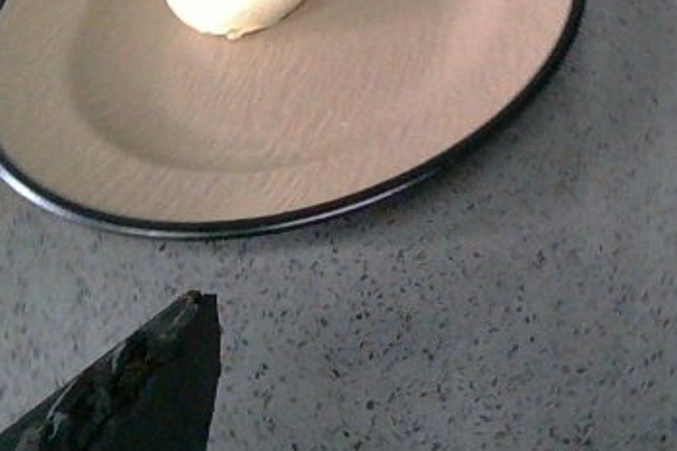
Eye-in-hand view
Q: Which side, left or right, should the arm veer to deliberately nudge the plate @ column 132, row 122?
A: left
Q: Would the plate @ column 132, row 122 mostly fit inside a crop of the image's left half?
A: yes
